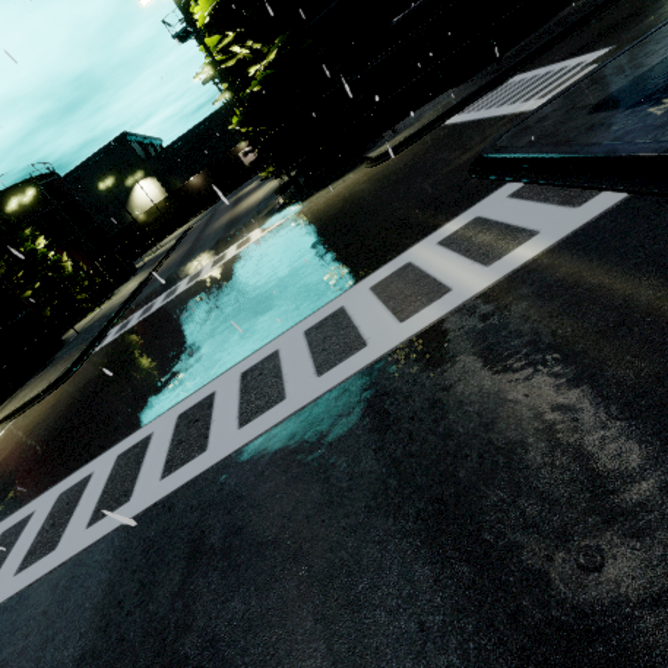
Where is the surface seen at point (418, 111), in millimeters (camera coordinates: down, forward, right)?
(-10272, 21386, 3862)

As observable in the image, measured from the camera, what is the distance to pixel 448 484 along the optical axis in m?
3.96

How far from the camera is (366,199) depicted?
1418 cm

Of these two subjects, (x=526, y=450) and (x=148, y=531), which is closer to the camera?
(x=526, y=450)

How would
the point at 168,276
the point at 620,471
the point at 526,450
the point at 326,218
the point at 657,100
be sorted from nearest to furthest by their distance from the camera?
the point at 620,471
the point at 526,450
the point at 657,100
the point at 326,218
the point at 168,276

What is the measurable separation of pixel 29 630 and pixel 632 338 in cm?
731

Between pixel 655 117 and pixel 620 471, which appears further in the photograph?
pixel 655 117

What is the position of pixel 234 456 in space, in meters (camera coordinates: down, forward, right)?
(1.62, 6.23, -1.34)

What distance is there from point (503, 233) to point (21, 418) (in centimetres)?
1853

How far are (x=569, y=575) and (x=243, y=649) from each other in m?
2.50

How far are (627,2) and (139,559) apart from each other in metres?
21.0

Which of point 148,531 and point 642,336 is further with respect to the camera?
point 148,531

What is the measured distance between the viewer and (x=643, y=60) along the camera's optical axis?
901 centimetres

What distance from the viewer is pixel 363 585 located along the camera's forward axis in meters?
3.64

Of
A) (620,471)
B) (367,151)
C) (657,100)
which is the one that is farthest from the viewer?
(367,151)

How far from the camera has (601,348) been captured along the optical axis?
423cm

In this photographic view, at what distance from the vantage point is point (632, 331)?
4.19 meters

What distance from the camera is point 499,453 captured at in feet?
12.9

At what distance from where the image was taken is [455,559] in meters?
3.41

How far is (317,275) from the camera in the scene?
35.0ft

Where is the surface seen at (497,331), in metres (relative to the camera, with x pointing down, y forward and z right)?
(-0.04, 5.25, 1.78)

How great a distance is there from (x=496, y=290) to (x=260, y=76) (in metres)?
17.0

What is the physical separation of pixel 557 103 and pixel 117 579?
11530 mm
